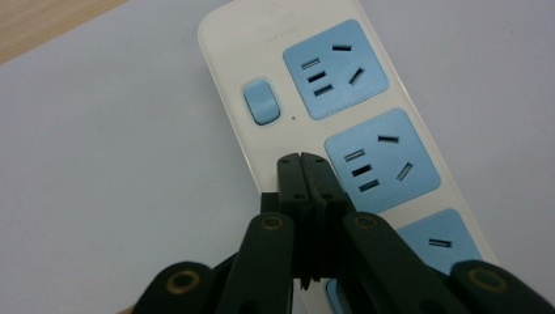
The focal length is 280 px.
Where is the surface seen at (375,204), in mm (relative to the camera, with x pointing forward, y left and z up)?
(107, -37, -18)

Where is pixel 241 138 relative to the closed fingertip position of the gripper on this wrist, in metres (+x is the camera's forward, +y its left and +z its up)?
(0.006, 0.025, 0.014)

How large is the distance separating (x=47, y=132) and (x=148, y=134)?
0.210ft

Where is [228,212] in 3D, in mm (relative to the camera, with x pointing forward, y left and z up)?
(144, 24, -28)

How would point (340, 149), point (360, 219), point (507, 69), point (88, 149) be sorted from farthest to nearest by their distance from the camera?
point (88, 149) > point (507, 69) > point (340, 149) > point (360, 219)

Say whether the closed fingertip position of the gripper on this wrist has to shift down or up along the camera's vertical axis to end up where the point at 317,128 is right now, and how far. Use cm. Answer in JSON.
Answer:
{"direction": "up", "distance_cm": 1.8}

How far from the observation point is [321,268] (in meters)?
0.08

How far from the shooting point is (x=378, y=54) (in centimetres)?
11.4

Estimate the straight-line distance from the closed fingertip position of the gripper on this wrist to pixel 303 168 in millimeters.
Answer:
23

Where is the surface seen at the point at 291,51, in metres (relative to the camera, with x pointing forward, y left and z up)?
(0.119, -0.006, 0.044)

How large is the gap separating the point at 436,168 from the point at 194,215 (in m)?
0.11

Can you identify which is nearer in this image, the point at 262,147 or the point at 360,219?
the point at 360,219

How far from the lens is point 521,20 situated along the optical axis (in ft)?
0.45

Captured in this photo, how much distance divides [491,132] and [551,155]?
2.6 cm

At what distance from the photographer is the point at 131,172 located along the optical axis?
0.15 meters

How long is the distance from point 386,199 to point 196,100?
0.355 ft

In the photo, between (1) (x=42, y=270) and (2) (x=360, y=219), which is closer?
(2) (x=360, y=219)

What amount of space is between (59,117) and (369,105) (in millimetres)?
172

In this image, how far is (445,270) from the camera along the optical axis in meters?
0.10

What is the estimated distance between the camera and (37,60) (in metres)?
0.17

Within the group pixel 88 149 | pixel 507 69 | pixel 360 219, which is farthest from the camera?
pixel 88 149

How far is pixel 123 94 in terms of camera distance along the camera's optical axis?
161 mm

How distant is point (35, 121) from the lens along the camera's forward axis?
167mm

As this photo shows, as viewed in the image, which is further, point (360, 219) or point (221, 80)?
point (221, 80)

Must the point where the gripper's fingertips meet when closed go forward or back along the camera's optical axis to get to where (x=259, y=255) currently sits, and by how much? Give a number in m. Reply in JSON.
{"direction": "back", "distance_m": 0.053}

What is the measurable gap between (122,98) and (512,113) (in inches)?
7.92

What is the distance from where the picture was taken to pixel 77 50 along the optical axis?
0.557 ft
